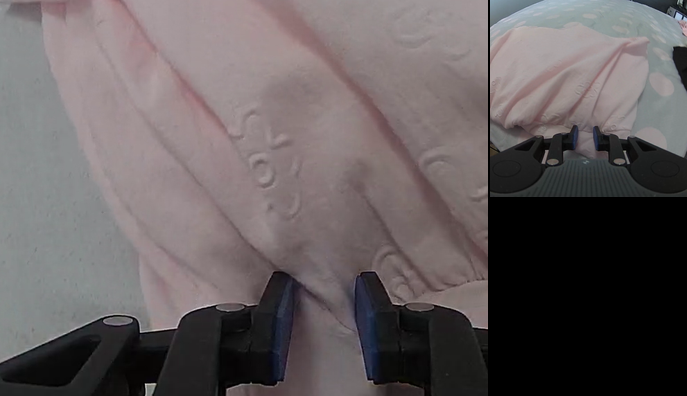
Q: how about the point at 385,214, is it farther than 200 mm from the camera
A: No.
Q: Find the distance between the point at 424,240 and the camera. Use millimeters.
A: 146 mm from the camera.
Q: Depth ordering question: the point at 293,138 in front of the point at 476,346 relative to the camera?
A: No.
Q: what depth is the point at 382,230 at
Use millimeters.
A: The camera is 146 mm from the point at 382,230.
Q: Guess how far the point at 459,225 is from the lens. Use millimeters.
A: Somewhere near 143 mm.
Q: Is the point at 349,103 less than 60 mm from the camera?
A: No.
Q: distance from the point at 424,240 to the point at 293,138? Use millimeters.
A: I'd say 49 mm.
